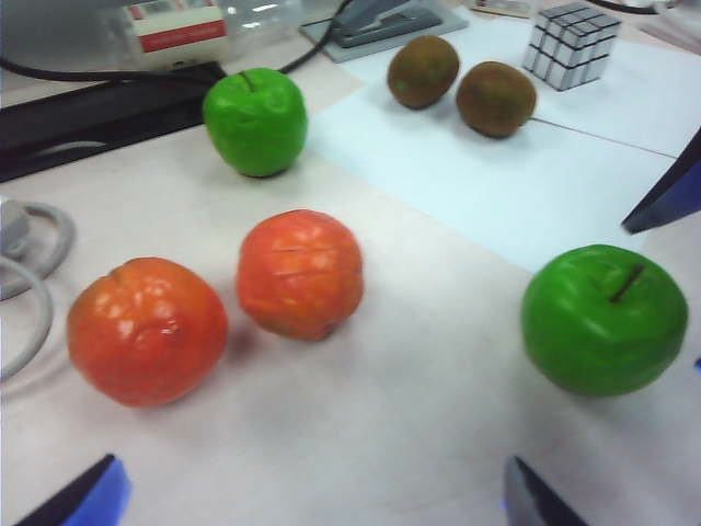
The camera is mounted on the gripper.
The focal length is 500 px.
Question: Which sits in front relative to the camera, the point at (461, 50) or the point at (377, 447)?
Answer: point at (377, 447)

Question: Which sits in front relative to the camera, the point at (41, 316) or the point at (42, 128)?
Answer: point at (41, 316)

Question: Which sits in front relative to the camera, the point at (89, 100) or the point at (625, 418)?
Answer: point at (625, 418)

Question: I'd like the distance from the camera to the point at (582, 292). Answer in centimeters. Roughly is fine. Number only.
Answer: 26

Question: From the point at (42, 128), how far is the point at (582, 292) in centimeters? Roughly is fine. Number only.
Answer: 44

